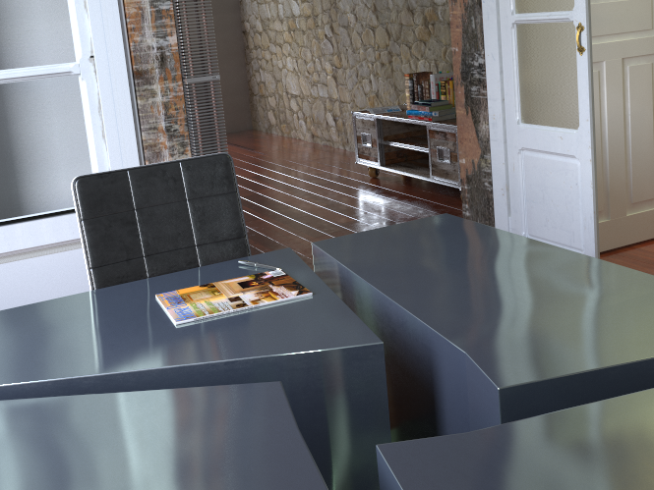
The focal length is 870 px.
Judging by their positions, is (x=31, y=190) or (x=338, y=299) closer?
(x=338, y=299)

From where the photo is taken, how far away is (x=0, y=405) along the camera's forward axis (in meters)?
1.53

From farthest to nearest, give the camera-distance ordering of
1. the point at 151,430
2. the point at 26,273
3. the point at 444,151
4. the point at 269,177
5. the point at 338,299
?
the point at 269,177, the point at 444,151, the point at 26,273, the point at 338,299, the point at 151,430

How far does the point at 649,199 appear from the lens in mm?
4264

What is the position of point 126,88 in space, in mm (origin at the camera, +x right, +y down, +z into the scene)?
(-635, -494, 2728)

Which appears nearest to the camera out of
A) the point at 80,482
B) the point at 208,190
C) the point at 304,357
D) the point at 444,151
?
the point at 80,482

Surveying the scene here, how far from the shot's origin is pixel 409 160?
20.7ft

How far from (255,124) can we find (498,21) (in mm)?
6458

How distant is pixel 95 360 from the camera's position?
1.68 meters

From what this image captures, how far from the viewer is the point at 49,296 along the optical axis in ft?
9.13

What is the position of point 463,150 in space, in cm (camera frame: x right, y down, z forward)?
(64, -44, 402)

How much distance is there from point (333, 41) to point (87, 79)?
5208mm

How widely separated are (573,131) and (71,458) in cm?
251

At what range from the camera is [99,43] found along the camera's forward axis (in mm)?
2664

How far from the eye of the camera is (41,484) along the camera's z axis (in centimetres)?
125

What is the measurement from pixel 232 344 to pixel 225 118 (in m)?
8.28

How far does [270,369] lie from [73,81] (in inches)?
69.7

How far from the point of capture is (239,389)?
1.49 metres

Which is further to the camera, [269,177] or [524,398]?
[269,177]

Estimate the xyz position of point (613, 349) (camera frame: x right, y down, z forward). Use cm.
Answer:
(49, 18, 151)

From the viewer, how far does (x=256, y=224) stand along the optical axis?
5.43m

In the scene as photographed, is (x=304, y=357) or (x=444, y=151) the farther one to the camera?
(x=444, y=151)

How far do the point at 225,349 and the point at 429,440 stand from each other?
537 millimetres
